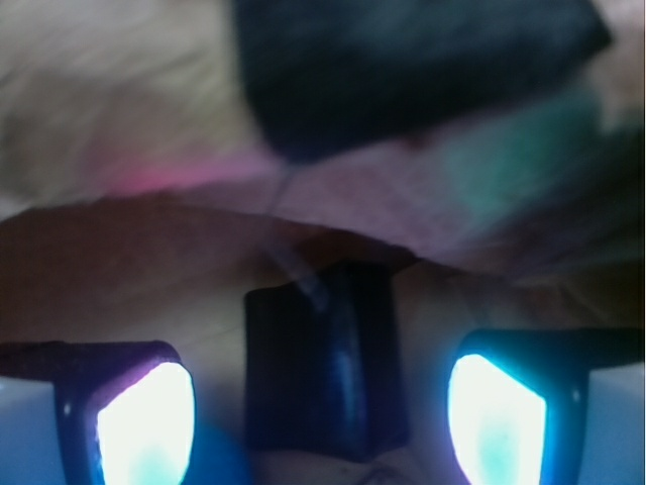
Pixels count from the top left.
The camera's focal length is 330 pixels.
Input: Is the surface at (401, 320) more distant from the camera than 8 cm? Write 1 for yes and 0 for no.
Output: 1
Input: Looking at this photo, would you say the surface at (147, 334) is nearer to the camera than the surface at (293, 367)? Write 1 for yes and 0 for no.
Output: 0
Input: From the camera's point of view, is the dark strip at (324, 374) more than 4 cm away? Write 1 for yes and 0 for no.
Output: 1
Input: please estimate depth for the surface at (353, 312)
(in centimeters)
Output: 8.1 cm
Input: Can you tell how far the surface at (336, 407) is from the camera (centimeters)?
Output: 7.7 cm
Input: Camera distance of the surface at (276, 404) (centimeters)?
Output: 8.7 cm
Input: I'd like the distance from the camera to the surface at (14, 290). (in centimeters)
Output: 9.4 cm
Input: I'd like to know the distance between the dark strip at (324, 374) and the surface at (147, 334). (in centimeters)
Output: 6.4 cm
